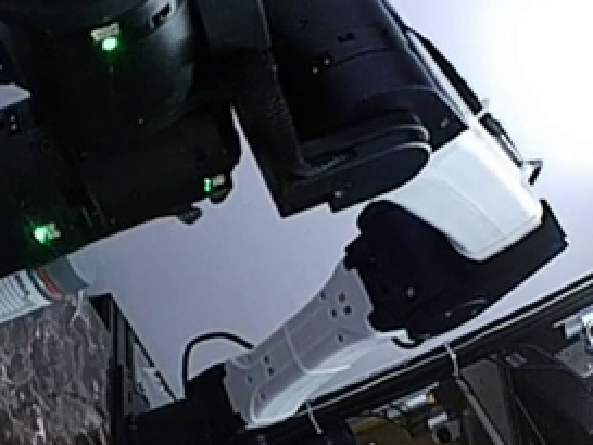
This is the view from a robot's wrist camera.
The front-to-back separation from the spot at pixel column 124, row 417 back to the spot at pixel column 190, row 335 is 22.5 cm.
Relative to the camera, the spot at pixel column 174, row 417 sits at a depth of 66.8 cm.
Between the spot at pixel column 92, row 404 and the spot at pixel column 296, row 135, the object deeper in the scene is the spot at pixel column 92, row 404.
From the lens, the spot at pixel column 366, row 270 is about 50.0 cm away.
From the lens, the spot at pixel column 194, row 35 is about 19.4 cm away.
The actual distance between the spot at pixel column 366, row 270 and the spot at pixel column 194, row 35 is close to 32.5 cm.
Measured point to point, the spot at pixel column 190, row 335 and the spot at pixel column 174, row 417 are 24.4 cm apart.
